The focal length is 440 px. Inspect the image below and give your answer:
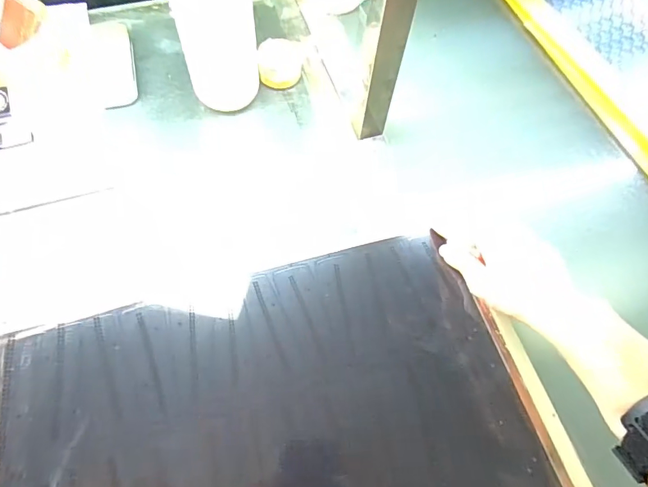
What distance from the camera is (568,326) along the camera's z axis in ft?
1.010

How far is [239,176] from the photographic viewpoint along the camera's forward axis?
505mm

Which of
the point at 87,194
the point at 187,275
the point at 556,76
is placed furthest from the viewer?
the point at 556,76

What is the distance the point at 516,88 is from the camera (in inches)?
22.27

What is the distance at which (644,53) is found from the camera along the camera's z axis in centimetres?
58.5

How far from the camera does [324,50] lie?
1.757ft

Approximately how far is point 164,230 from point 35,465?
23.4 centimetres

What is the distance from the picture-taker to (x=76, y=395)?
347 mm

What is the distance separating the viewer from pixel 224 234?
0.503 metres

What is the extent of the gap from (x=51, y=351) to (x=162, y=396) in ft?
0.308

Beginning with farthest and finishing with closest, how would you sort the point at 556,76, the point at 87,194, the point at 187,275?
the point at 556,76 > the point at 187,275 > the point at 87,194

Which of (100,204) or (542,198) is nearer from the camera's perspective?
(100,204)

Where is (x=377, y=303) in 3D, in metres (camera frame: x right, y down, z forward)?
(0.049, 0.056, 0.405)

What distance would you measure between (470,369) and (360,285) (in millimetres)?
119

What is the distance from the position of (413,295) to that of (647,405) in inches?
7.47

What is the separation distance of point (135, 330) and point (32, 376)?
7.9 cm

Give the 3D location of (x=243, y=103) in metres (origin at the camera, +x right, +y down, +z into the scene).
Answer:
(-0.091, -0.159, 0.498)

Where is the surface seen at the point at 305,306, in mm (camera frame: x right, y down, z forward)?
(-17, 57, 397)

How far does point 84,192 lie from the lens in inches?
17.32

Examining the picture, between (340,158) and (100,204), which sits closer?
(100,204)

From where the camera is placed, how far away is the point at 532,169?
521 mm

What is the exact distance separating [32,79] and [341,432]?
479 millimetres

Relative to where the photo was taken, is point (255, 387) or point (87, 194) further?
point (87, 194)
